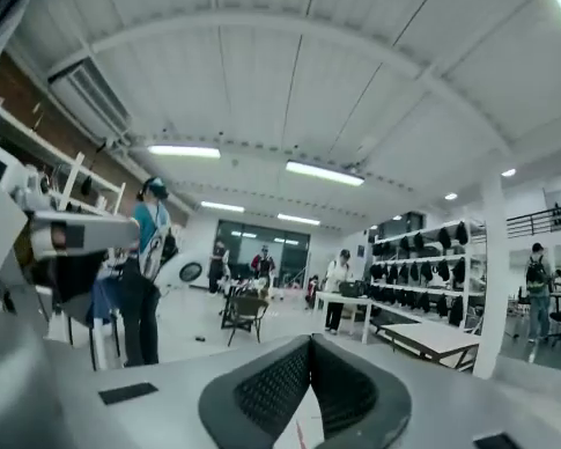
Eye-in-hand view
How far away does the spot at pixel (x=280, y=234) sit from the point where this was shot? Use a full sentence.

The spot at pixel (x=280, y=234) appears at a camera distance of 5.1 m.

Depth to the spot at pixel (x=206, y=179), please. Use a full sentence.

Relative to the camera, the spot at pixel (x=206, y=179) sits at a depth of 4.0 m.

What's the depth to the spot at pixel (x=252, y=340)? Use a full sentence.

The distance from the camera to the spot at pixel (x=252, y=340) is 2.1 m.

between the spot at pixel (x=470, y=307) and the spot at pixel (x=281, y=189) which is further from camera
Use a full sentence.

Of the spot at pixel (x=470, y=307) and the spot at pixel (x=281, y=189), the more distant from the viewpoint is the spot at pixel (x=281, y=189).

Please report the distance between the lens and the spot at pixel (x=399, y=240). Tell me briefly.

The depth of the spot at pixel (x=399, y=240) is 2.3 m.

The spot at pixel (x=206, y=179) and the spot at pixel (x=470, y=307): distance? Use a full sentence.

Measured point to point, the spot at pixel (x=206, y=179) and the spot at pixel (x=470, y=307) are 5.1 m apart.

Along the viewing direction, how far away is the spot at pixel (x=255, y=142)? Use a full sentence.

From the lens, the spot at pixel (x=255, y=142) is about 2.6 m away.

